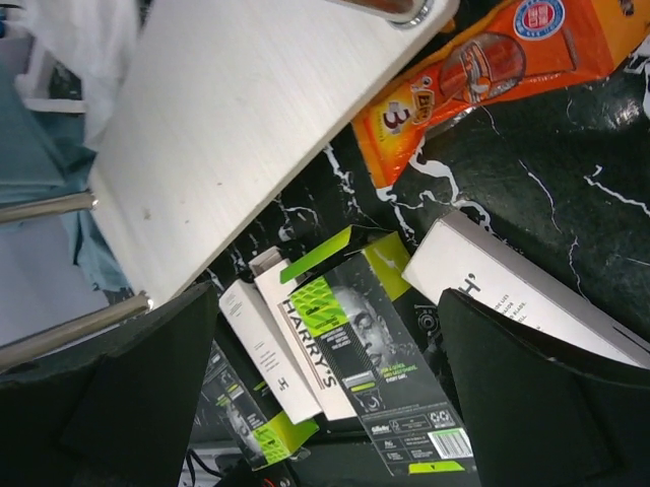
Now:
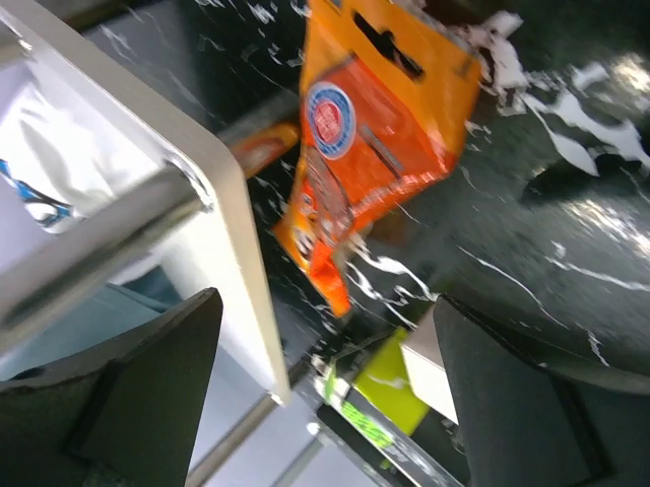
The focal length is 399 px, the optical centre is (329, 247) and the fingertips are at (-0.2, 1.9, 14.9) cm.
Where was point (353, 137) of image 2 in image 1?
[555, 31]
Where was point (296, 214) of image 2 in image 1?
[403, 91]
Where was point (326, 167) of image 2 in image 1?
[515, 45]
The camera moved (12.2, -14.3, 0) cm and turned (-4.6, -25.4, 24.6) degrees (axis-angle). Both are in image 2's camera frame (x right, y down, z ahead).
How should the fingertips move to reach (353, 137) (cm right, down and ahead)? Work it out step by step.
Match in image 1: (555, 31)
Lens distortion: small
Corrected for the turn = (555, 31) rotated by (4.6, 25.4, -24.6) degrees = (708, -278)
Disparity in y = -278 - 137 = -415 px
Pixels from centre = -278 - 247 = -525 px
Depth = (focal length * move down - pixels from centre * move ahead) / disparity = (399 * (-14.3) - (-525) * 0) / (-415) = (-5705.7 - 0) / (-415) = -5705.7 / (-415) = 13.7 cm
Right of the camera = (x - centre x) * depth / focal length = (353 - 329) * 13.7 / 399 = 0.8 cm
Down from the camera = (y - centre y) * depth / focal length = (137 - 247) * 13.7 / 399 = -3.8 cm
Offset = (right, down, depth) - fingertips = (0.8, -3.8, 13.7) - (-0.2, 1.9, 14.9) = (1.0, -5.7, -1.2) cm
If I closed now, would that point be between the fingertips? no
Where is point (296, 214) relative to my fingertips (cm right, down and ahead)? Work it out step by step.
Match in image 1: (403, 91)
Lens distortion: small
Corrected for the turn = (403, 91) rotated by (4.6, 25.4, -24.6) degrees = (515, -39)
Disparity in y = -39 - 214 = -253 px
Pixels from centre = -39 - 247 = -286 px
Depth = (focal length * move down - pixels from centre * move ahead) / disparity = (399 * (-14.3) - (-286) * 0) / (-253) = (-5705.7 - 0) / (-253) = -5705.7 / (-253) = 22.6 cm
Right of the camera = (x - centre x) * depth / focal length = (296 - 329) * 22.6 / 399 = -1.9 cm
Down from the camera = (y - centre y) * depth / focal length = (214 - 247) * 22.6 / 399 = -1.9 cm
Offset = (right, down, depth) - fingertips = (-1.9, -1.9, 22.6) - (-0.2, 1.9, 14.9) = (-1.7, -3.8, 7.7) cm
If I closed now, would that point be between the fingertips? no
